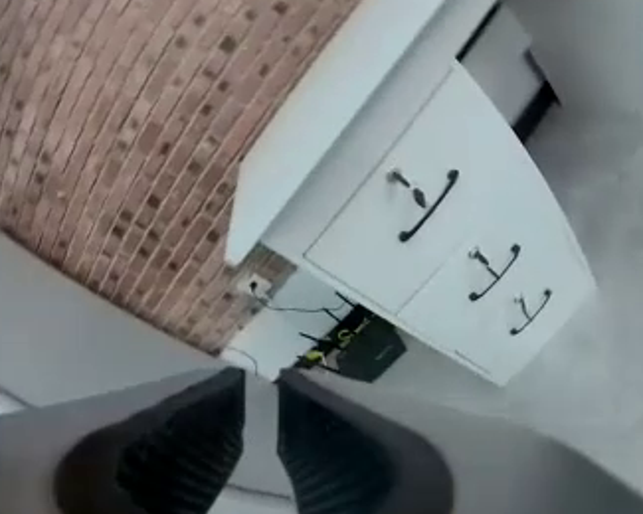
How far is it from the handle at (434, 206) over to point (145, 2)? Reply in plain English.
92.7 centimetres or so.
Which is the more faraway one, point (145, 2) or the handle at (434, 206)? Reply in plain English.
The farther one is point (145, 2).
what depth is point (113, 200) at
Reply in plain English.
Looks like 84.3 centimetres.
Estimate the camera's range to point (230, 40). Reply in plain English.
I'd estimate 69.4 centimetres.
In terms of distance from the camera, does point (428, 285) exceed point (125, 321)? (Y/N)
N
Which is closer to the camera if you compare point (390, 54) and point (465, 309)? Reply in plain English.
That's point (390, 54).
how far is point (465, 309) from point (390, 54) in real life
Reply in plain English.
About 43.1 centimetres, straight-line.
